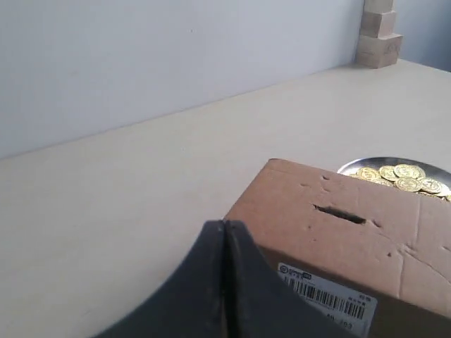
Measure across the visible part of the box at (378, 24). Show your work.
Actual size ≈ 5.7 cm
Edge pixels: (378, 13), (378, 36)
Apparent size = 36 − 13 = 23 px
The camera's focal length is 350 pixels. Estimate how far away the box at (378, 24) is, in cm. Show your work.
Depth = focal length × actual size / apparent size = 350 × 5.7 / 23 = 86.7 cm
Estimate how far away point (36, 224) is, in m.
0.475
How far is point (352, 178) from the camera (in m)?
0.362
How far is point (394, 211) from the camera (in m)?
0.318
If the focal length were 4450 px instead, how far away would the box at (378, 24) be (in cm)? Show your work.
Depth = focal length × actual size / apparent size = 4450 × 5.7 / 23 = 1102.8 cm
